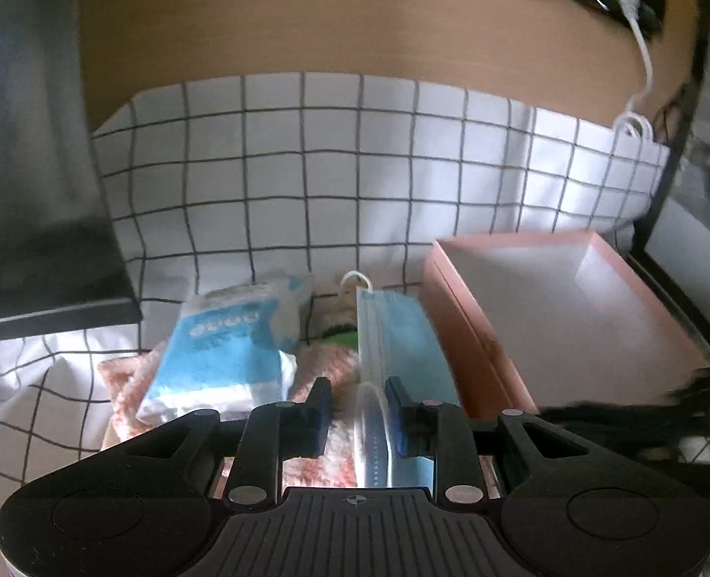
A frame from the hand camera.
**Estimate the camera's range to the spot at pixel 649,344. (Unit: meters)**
0.26 meters

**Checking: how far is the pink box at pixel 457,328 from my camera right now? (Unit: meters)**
0.27 meters

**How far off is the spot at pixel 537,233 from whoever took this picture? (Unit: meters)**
0.31 meters

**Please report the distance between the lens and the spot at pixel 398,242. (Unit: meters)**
0.32 meters

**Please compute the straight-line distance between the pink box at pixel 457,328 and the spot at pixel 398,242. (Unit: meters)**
0.10 meters

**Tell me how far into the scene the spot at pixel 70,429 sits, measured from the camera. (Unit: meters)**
0.19 meters

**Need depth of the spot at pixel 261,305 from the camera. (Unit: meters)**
0.20 meters

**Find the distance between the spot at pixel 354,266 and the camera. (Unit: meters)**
0.30 meters

